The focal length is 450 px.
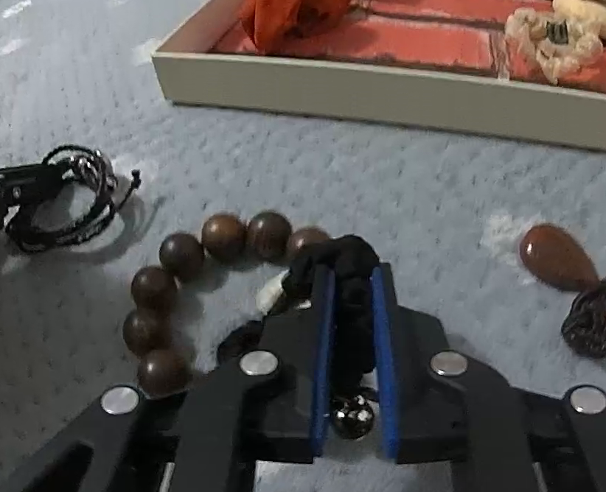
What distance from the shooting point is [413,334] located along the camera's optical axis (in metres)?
0.089

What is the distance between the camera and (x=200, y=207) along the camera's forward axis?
214mm

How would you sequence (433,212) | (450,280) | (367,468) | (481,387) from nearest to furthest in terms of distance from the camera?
(481,387) < (367,468) < (450,280) < (433,212)

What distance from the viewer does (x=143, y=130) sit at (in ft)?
0.847

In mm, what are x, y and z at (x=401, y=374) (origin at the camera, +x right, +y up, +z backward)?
(17, -23, -78)

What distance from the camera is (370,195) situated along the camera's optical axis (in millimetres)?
206

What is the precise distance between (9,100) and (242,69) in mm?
224

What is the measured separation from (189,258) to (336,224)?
6.5cm

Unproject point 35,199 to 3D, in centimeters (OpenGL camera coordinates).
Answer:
(-14.5, 1.8, -21.5)

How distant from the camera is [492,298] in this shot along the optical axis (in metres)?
0.167

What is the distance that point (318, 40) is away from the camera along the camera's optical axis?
296 mm

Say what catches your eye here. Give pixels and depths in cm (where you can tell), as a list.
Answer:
- brown wooden bead bracelet (172, 294)
- black scrunchie (345, 301)
- beige plush hair tie (563, 29)
- dark knot (596, 320): 13.6 cm
- red scrunchie (293, 3): 25.5 cm
- cream tray (423, 110): 21.8 cm

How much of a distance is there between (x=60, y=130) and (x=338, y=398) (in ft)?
0.841

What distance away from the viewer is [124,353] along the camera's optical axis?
169 millimetres

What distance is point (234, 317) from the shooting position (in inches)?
6.95

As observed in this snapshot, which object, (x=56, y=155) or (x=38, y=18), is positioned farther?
(x=38, y=18)

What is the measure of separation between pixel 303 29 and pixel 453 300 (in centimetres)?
21.9

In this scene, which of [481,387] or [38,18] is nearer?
[481,387]
